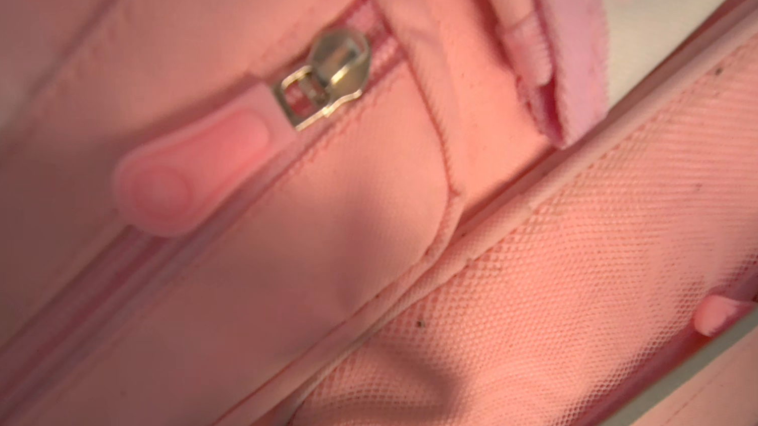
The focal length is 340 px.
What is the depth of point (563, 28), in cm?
6.6
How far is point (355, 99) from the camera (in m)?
0.064
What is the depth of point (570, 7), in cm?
6.5
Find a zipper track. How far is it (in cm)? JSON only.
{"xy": [140, 260], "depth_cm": 6.6}
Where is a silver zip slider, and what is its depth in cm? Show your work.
Pixel: (329, 79)
Opposite edges: (279, 103), (370, 47)
Size in the image = sqrt((370 - 279)^2 + (103 - 47)^2) = 107 px
True size ≈ 1.9 cm
Depth = focal length * true size / size in the image = 340 * 1.9 / 107 = 6.0 cm
